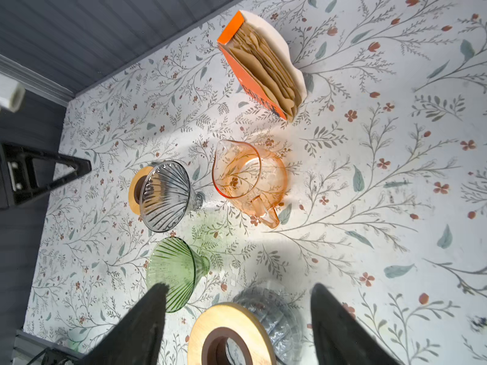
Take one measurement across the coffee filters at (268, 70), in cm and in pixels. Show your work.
True span: about 4.6 cm
Endpoints: (256, 81), (280, 61)
Span in the image = sqrt((280 - 256)^2 + (81 - 61)^2) = 31 px
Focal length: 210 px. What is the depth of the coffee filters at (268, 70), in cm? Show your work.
Depth = focal length * true span / span in the image = 210 * 4.6 / 31 = 31.2 cm
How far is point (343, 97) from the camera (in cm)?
31.4
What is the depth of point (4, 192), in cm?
20.6
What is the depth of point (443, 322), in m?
0.217
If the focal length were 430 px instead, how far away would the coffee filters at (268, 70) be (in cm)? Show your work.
Depth = focal length * true span / span in the image = 430 * 4.6 / 31 = 63.8 cm
